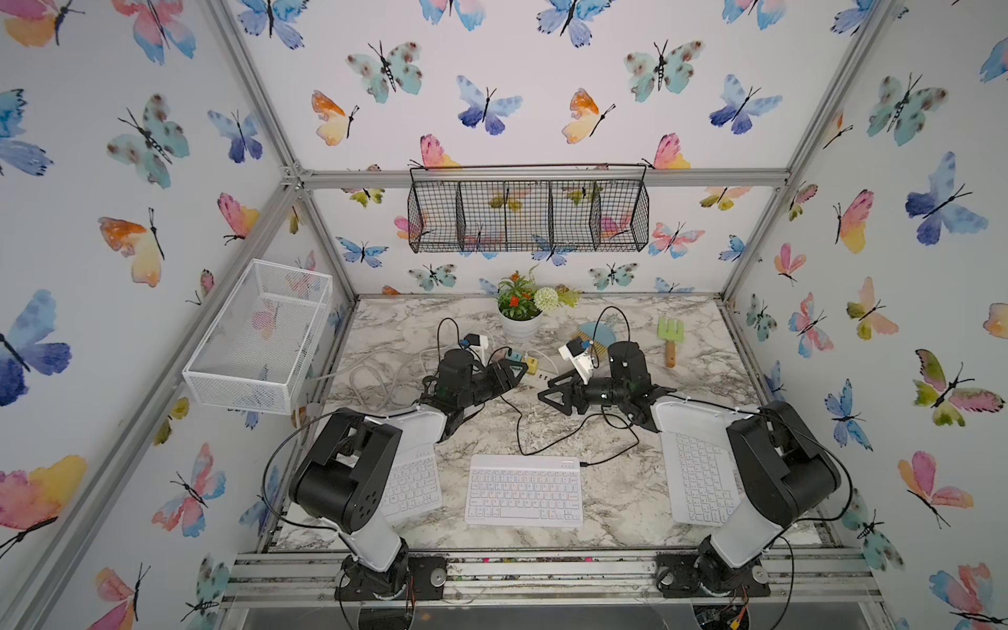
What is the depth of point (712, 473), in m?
0.880
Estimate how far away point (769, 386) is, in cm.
107.7
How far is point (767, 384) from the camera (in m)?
1.085
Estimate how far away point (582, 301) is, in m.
1.230
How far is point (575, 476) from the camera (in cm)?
87.6
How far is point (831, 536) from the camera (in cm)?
84.7
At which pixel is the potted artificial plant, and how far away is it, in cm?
(521, 306), 100.6 cm
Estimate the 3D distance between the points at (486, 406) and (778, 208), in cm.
89.1
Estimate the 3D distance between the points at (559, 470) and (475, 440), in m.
0.209
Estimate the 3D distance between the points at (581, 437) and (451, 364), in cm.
39.5
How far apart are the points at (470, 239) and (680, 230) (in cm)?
59.0
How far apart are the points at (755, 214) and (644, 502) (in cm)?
79.0
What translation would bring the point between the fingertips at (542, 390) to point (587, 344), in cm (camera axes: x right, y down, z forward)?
8.6, -10.1, -6.7
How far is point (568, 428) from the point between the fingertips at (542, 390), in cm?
16.0
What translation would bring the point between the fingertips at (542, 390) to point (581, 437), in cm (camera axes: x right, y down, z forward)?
9.7, 12.3, 8.2
